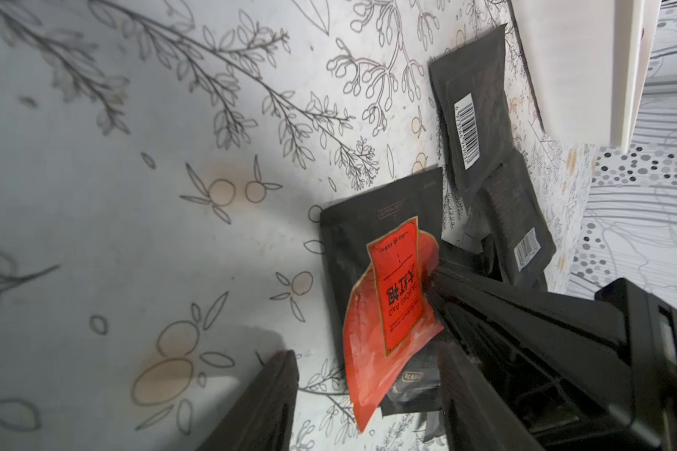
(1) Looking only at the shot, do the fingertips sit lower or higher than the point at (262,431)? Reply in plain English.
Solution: The fingertips are higher in the shot.
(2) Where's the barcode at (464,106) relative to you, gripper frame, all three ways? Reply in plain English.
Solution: Should be 2.1 inches to the right, 2.4 inches up and 3.6 inches forward.
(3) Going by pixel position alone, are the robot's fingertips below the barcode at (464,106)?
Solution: Yes.
